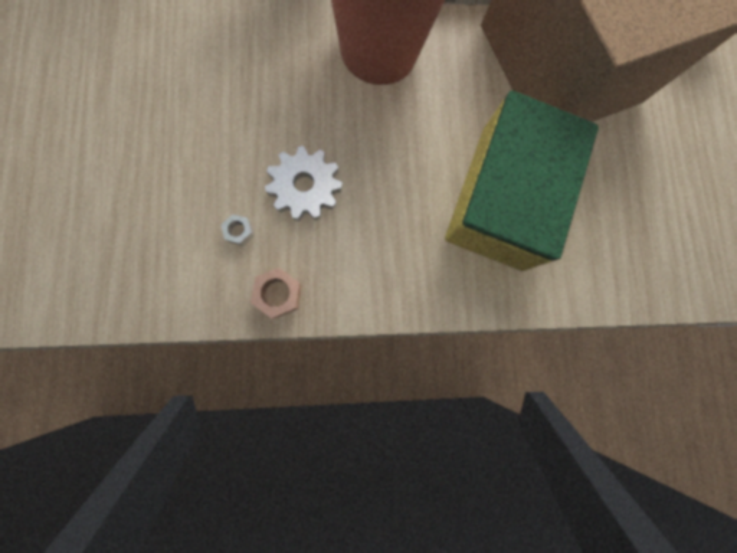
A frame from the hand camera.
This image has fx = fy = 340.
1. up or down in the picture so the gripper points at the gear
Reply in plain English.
Per the wrist feed, pointing the jaws at the gear needs a move up.
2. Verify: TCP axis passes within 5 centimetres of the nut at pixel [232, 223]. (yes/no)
no
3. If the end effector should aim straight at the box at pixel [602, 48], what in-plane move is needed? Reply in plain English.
In the wrist camera view, aligning the jaws with the box at pixel [602, 48] takes a move of 12.4 centimetres to the right and 11.6 centimetres up.
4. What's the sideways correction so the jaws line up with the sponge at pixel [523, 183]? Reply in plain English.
The left/right displacement of the sponge at pixel [523, 183] relative to the tool tip is 9.1 centimetres to the right.
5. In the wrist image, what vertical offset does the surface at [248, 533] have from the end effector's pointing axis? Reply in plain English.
In the end effector frame, the vertical misalignment between the approach axis and the surface at [248, 533] is 34.0 centimetres down.
